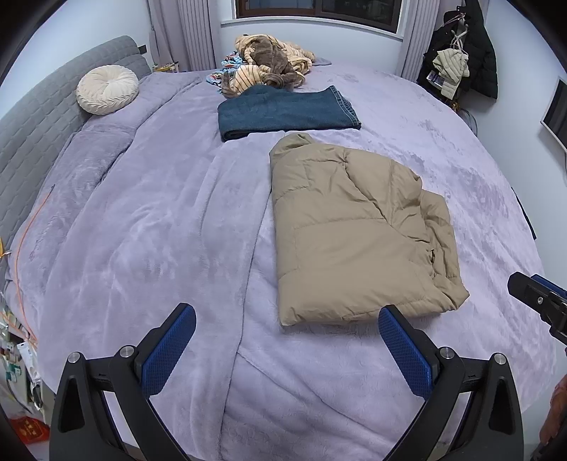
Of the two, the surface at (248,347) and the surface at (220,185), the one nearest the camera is the surface at (248,347).
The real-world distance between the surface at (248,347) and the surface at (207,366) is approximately 5.9 centimetres.
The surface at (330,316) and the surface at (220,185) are 33.2 centimetres apart.
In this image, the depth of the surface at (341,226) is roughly 28.0 centimetres.
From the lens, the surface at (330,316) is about 22.4 centimetres away.
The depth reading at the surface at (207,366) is 22.6 centimetres.
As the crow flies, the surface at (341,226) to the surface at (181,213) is 29.6 centimetres.
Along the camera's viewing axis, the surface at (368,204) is 29.4 centimetres out.
